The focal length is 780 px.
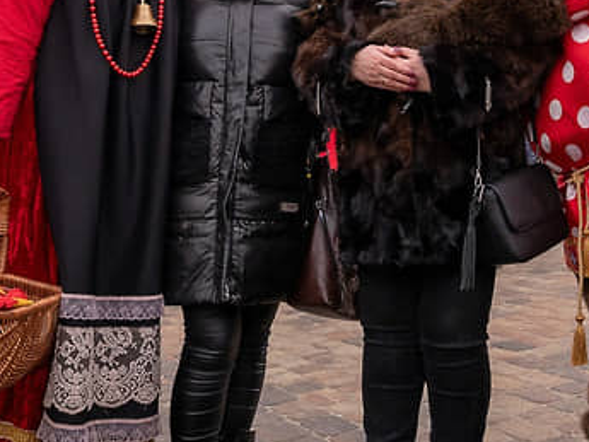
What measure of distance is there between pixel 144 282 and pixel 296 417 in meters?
1.76

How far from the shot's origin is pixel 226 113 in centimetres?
208

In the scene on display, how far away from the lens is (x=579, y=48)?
73.4 inches

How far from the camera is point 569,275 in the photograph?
7.43m

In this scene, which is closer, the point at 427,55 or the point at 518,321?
the point at 427,55

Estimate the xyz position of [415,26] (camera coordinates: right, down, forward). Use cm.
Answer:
(30, -49, 191)

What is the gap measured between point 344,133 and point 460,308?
0.55m

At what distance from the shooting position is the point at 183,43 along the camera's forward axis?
2108 millimetres

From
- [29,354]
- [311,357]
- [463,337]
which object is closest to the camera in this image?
[29,354]

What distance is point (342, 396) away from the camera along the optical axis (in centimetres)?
387

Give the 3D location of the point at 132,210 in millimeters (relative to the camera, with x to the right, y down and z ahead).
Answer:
(-409, -28, 1955)

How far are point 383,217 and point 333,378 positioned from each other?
2.37m

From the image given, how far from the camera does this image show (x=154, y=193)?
1985 mm

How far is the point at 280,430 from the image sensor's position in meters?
3.36

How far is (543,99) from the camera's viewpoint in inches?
77.9

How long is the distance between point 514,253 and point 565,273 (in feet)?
19.9

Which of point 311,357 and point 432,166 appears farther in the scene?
point 311,357

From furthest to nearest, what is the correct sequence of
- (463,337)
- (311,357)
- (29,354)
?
(311,357) > (463,337) > (29,354)

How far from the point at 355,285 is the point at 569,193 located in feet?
2.04

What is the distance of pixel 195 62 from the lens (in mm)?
2092

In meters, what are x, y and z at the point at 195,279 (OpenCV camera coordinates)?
(-0.26, 0.15, 2.07)

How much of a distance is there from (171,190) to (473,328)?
89 centimetres
